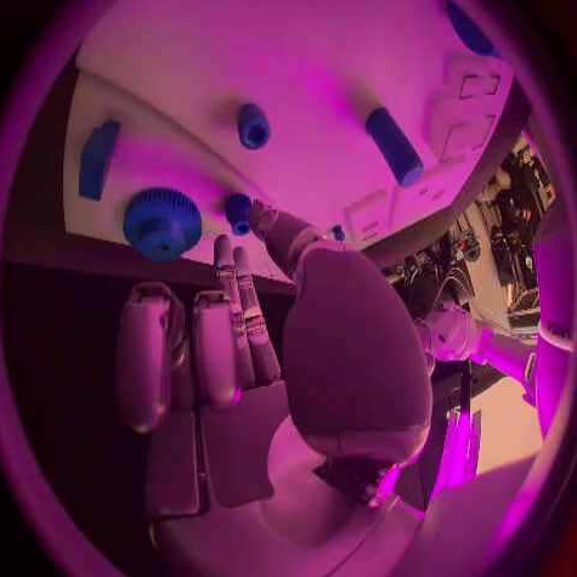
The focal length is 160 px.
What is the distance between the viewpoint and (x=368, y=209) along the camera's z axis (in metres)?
0.170

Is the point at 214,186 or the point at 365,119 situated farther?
the point at 214,186

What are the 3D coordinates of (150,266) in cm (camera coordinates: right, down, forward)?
(-16.4, -2.1, 15.2)

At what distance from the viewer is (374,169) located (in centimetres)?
11.6

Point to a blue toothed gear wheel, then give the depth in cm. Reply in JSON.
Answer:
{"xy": [160, 222], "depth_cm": 8.4}

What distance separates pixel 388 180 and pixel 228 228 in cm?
16.1

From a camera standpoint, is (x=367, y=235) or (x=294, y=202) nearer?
(x=294, y=202)

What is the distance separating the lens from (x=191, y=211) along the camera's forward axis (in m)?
0.098

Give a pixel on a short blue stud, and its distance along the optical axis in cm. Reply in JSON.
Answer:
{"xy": [253, 125], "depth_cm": 5.1}

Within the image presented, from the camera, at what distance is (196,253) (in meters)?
0.161

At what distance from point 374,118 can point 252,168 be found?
77 millimetres

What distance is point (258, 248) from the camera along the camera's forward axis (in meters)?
0.193

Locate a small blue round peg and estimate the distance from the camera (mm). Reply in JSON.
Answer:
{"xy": [238, 210], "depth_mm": 113}

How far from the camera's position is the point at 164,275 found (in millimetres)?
180

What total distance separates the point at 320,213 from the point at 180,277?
0.644ft

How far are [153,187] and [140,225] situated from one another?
2.4 centimetres

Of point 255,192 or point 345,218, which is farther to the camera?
point 345,218

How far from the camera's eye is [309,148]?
0.280ft

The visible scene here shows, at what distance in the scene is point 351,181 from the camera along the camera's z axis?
0.414 feet

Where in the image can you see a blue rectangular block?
[99, 157]

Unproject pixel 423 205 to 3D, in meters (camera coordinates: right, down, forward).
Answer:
(0.217, -0.106, 0.199)
